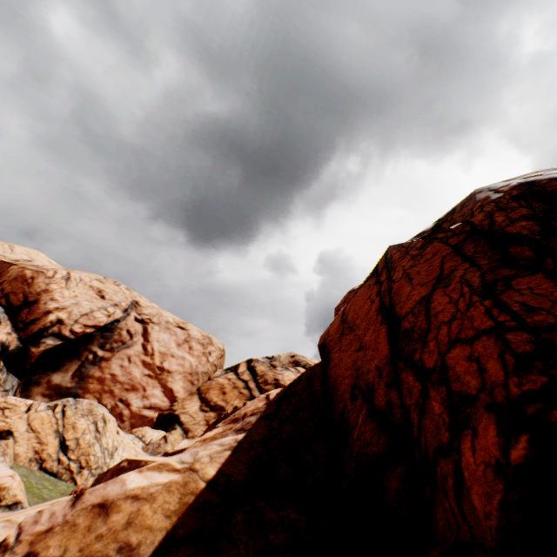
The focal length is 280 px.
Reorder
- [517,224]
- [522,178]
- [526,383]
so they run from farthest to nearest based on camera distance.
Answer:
[522,178]
[517,224]
[526,383]

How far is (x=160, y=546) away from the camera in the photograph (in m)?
6.36

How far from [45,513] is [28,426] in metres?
16.1

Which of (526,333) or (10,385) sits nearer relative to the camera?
(526,333)

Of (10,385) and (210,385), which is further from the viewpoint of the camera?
(210,385)

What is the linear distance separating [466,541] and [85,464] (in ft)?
73.4

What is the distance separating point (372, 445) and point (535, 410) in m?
4.66

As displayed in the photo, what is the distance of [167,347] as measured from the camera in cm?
3691

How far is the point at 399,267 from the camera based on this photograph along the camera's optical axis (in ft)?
35.8

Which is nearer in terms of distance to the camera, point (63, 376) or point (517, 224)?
point (517, 224)

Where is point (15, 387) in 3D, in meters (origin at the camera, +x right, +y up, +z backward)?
(-24.70, -10.25, -26.12)

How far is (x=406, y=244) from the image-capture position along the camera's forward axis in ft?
37.8

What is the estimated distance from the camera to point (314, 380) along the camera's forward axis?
11.9 meters

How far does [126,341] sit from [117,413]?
812cm

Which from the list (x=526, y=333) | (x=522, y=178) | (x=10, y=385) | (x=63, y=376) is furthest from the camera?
(x=63, y=376)

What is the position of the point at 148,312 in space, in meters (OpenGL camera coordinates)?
(-17.72, -4.68, -37.94)

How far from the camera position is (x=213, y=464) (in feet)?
27.0

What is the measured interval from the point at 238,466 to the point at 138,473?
2772mm

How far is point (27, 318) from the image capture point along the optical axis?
27.8 m

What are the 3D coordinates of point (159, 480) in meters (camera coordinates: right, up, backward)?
(-3.18, -5.42, -7.46)

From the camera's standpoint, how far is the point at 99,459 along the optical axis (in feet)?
63.3

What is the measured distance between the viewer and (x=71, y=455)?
1830 centimetres

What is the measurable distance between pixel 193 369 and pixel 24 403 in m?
19.3
